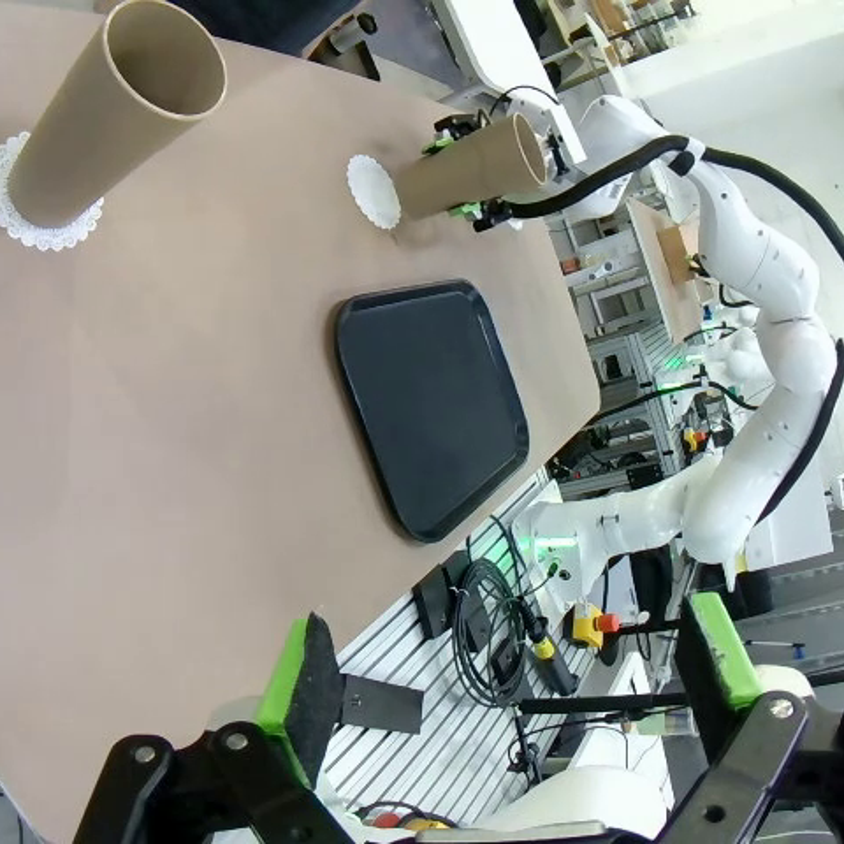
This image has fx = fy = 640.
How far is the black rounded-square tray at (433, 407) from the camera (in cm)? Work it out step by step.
Actual size ≈ 26.7 cm
Opposite edges: (396, 291), (472, 510)
Apparent size = √((472 - 396)² + (510 - 291)²) = 232 px
Depth = focal length · actual size / apparent size = 640 · 26.7 / 232 = 73.7 cm
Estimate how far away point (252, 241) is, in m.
0.533
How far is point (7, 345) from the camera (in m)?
0.325
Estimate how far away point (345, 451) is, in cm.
58.3
